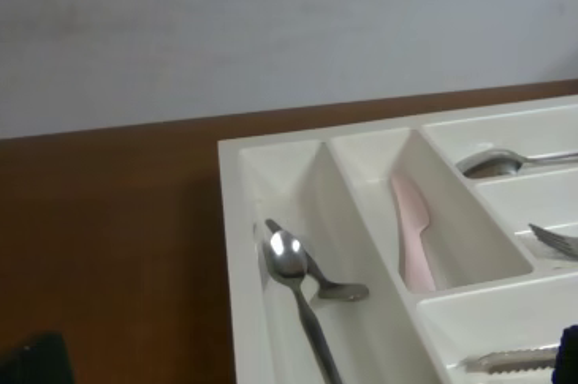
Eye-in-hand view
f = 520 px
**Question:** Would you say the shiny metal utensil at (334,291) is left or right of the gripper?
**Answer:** right

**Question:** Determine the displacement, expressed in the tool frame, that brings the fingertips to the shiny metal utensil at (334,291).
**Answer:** right: 13 mm; down: 151 mm; forward: 205 mm

